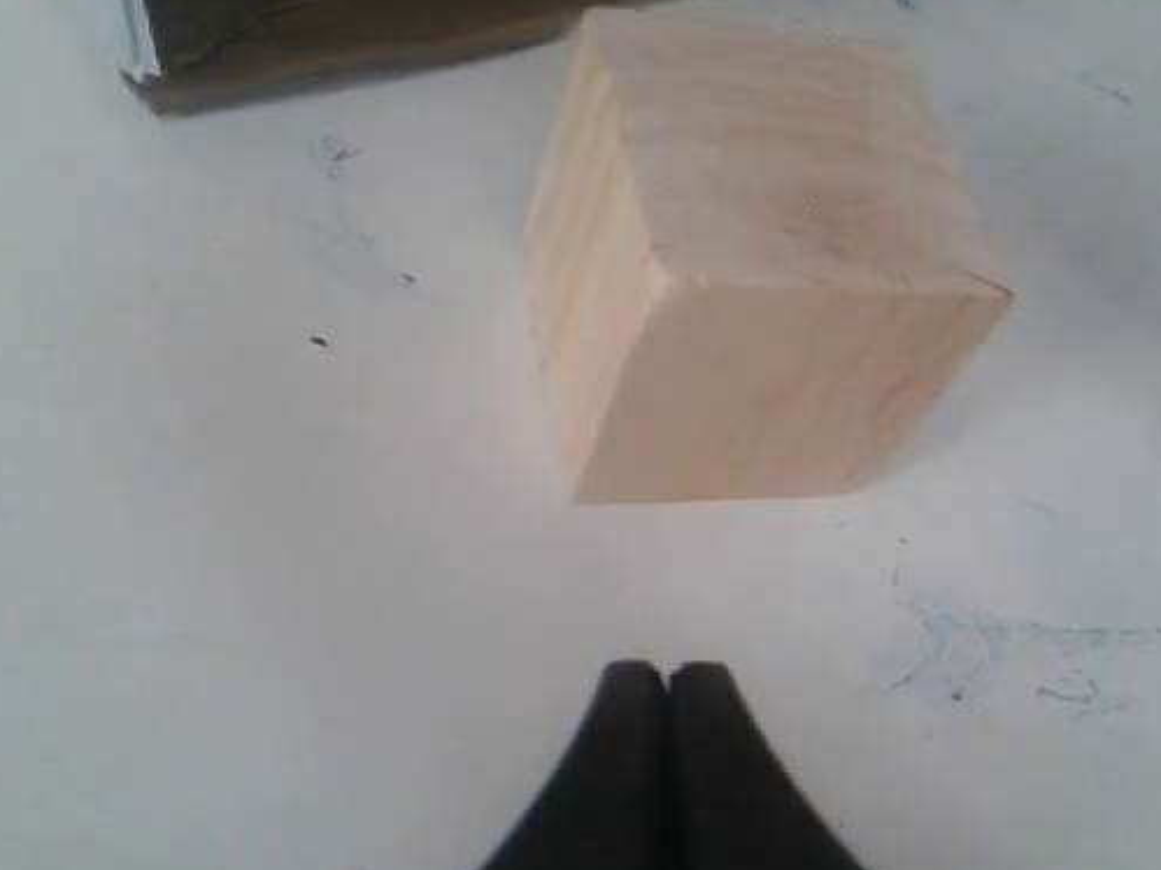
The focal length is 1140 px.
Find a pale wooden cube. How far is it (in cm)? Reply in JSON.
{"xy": [759, 271], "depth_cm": 16.4}
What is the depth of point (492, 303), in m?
0.236
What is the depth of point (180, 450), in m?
0.198
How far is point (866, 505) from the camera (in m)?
0.228
